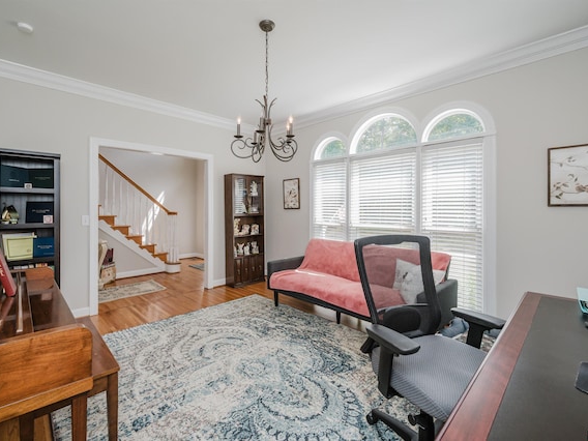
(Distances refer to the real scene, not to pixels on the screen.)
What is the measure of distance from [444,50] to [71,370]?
356cm

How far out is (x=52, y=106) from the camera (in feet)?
10.0

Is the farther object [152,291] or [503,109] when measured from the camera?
[152,291]

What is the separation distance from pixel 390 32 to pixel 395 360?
2532 mm

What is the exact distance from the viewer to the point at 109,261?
16.1 feet

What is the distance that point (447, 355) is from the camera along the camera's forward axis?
1.44 meters

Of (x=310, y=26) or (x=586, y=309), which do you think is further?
(x=310, y=26)

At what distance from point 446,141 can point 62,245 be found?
15.0ft

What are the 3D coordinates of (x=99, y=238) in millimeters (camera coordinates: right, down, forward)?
(-3654, 340, 5074)

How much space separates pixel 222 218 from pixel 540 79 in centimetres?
431

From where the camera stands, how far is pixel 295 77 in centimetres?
318

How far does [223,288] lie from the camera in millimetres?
4574

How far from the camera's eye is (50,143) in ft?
9.96

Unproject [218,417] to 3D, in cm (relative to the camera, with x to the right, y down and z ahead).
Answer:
(-47, 122, 170)

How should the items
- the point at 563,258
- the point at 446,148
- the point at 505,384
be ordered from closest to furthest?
the point at 505,384
the point at 563,258
the point at 446,148

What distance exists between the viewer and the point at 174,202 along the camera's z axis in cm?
723

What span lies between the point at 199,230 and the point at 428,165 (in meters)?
6.06

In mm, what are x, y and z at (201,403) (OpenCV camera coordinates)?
(-619, 1212, 1821)

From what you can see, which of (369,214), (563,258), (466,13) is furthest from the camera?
(369,214)

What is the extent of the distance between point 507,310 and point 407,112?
2459 millimetres

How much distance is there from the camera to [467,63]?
297cm

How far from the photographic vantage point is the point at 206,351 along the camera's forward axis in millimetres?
2488
